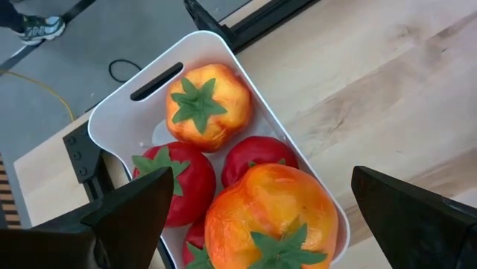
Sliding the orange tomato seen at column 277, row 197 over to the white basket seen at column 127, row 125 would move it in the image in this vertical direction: up.
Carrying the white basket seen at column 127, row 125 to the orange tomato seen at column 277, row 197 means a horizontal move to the right in the frame.
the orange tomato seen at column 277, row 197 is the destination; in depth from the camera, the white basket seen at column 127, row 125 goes closer
